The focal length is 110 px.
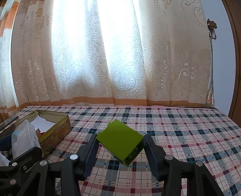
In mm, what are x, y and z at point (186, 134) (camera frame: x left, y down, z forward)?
(-190, 99, 252)

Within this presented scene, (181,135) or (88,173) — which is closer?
(88,173)

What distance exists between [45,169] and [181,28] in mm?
518

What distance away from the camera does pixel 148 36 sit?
367 mm

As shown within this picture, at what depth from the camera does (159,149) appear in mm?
79

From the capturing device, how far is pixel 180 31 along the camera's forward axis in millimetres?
319

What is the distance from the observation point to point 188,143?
0.21 metres

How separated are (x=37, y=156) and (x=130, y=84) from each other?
393 millimetres

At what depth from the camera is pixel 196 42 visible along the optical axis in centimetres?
32.1

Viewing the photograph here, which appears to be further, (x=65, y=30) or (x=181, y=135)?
(x=65, y=30)

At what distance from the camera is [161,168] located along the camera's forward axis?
6.1cm

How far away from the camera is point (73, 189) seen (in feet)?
0.13

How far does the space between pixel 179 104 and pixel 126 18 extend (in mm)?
425

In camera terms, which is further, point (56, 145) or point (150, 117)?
point (150, 117)

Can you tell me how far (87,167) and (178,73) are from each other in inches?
17.54

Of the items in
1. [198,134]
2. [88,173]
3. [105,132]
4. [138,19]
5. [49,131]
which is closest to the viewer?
[88,173]

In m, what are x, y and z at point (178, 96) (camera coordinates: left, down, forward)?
(-0.255, -0.012, 0.425)

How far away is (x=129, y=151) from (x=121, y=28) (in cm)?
41.4

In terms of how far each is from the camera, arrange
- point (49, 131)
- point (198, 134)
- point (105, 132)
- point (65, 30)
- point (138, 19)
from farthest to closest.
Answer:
point (65, 30) → point (138, 19) → point (198, 134) → point (49, 131) → point (105, 132)

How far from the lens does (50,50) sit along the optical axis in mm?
397

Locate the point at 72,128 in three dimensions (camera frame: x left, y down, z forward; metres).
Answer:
(0.154, 0.094, 0.309)

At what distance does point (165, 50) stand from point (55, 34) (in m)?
0.49

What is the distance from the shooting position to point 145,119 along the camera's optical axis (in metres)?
0.35
